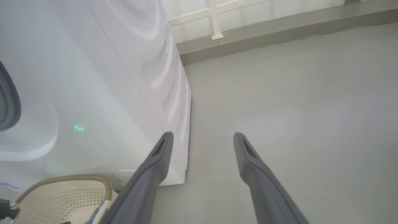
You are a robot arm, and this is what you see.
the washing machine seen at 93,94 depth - 19.9cm.
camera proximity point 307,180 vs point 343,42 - Point 307,180.
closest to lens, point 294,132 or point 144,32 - Point 144,32.
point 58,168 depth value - 34.6cm.
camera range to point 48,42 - 15.3cm.
